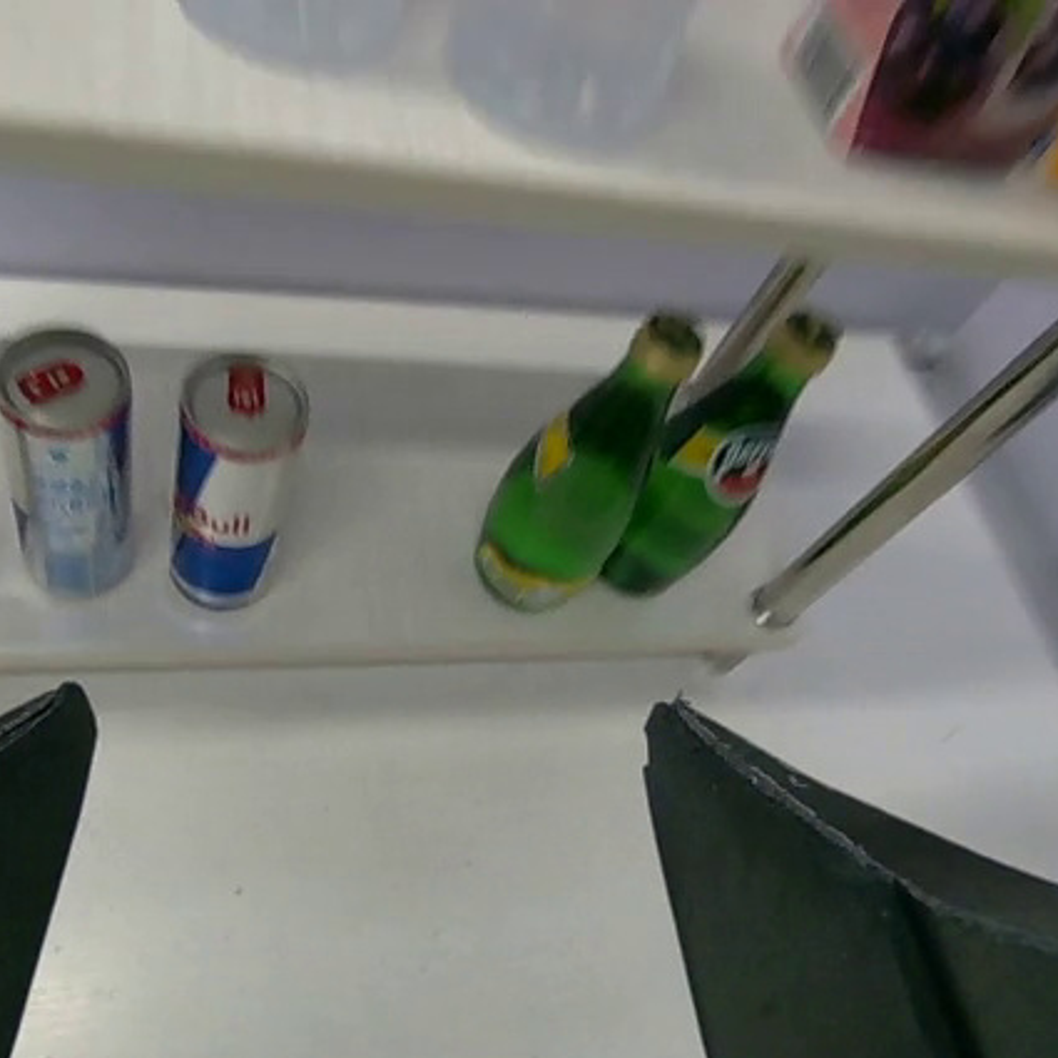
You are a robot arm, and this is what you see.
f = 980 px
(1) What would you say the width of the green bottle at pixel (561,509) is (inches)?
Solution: 2
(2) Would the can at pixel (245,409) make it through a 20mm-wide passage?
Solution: no
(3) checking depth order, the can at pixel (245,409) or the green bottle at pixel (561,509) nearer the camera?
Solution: can
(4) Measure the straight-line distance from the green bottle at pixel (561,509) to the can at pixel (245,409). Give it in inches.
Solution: 6
